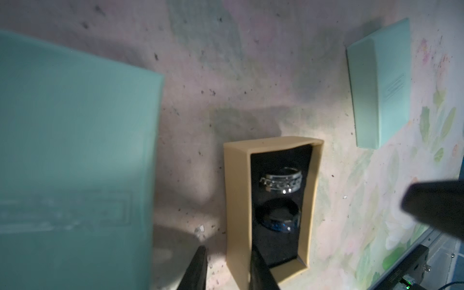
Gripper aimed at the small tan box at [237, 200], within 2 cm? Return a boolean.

false

